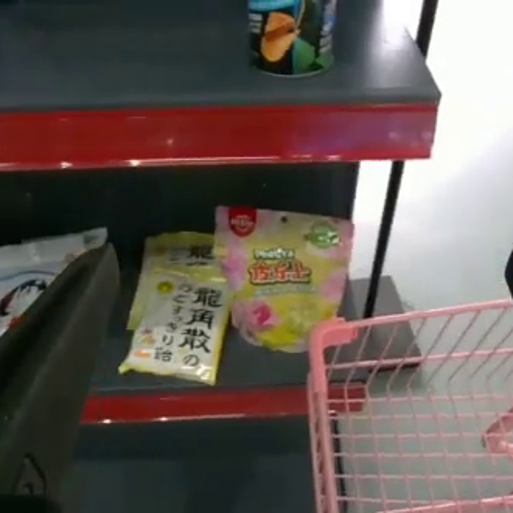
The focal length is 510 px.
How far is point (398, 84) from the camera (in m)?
0.39
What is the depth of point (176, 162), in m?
0.39
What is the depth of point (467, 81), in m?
2.18
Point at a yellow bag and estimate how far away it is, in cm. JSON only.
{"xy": [181, 311], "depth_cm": 74.5}
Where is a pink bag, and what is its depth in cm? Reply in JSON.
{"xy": [280, 280], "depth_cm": 65.8}
